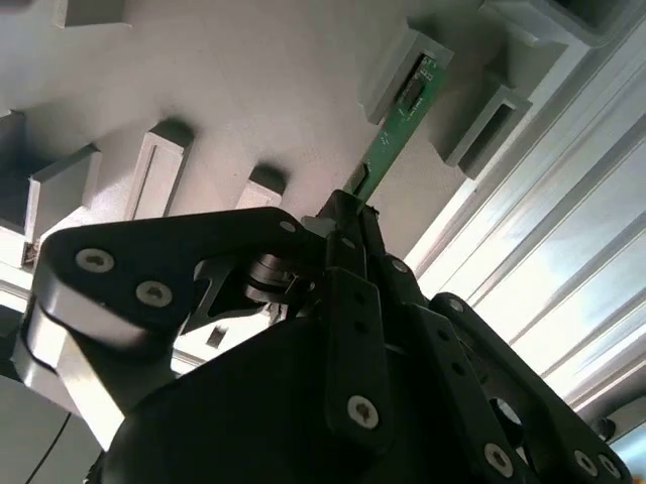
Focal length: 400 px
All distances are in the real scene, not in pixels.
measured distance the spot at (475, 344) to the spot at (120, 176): 17.5cm
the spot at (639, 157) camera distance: 18.3cm
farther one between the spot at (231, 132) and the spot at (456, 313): the spot at (231, 132)
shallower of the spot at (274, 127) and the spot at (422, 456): the spot at (422, 456)
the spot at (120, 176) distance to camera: 19.5cm
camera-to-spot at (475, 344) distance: 11.3cm
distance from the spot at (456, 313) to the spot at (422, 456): 5.6cm
